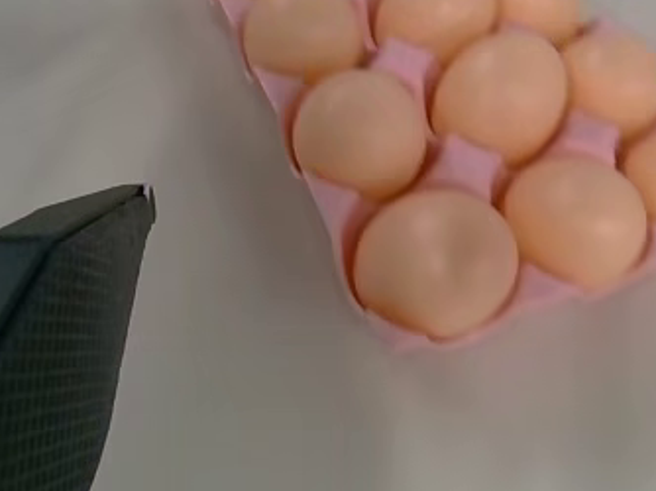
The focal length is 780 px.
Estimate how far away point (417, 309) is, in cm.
19.4
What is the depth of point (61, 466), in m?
0.072
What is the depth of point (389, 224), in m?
0.204
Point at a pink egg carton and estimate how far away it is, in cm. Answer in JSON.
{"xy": [458, 165], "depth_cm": 22.6}
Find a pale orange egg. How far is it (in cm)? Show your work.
Pixel: (437, 264)
Edges: (360, 236), (513, 287)
Span in pixels = √((513 − 360)² + (287 − 236)²) = 161 px
Real span ≈ 4.2 cm
Depth = focal length × real span ÷ span in pixels = 780 × 4.2 ÷ 161 = 20.3 cm
